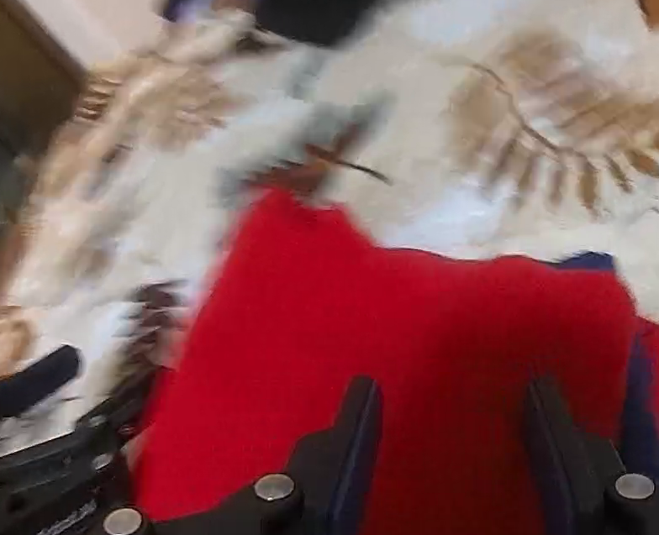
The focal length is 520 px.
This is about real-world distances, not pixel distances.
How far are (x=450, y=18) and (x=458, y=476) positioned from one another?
1.113 feet

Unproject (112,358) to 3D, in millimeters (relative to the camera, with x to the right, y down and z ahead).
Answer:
(-163, 66, 355)

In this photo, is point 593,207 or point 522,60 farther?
point 522,60

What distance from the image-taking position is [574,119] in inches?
9.26

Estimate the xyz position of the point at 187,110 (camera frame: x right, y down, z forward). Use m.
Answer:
(-0.159, -0.164, 0.524)

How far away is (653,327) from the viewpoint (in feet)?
0.496

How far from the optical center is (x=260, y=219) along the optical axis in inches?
10.17

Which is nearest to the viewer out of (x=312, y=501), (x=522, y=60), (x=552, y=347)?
(x=312, y=501)

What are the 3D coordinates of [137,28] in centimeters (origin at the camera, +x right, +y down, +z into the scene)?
(-51.2, -57.8, 114.0)

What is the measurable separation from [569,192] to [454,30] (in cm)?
18.8

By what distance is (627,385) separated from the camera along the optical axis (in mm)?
117

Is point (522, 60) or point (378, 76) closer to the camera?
point (522, 60)

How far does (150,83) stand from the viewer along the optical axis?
2.095 ft

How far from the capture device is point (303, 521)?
7.6cm

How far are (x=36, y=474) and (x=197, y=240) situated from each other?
0.237 metres

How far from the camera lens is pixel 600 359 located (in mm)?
122

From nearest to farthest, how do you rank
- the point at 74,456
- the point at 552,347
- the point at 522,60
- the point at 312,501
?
1. the point at 312,501
2. the point at 552,347
3. the point at 74,456
4. the point at 522,60

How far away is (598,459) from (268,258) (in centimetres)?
17.8

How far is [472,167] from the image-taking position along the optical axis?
0.852 ft

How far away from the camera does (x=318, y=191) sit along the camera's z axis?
32.1 centimetres

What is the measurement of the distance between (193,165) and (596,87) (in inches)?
13.20

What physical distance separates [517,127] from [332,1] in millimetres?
278

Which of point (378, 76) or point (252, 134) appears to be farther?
point (252, 134)
